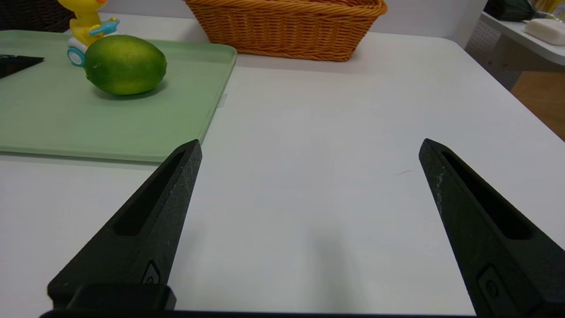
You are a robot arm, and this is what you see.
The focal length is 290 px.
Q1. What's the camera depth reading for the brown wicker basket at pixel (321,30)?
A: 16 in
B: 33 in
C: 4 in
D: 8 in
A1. A

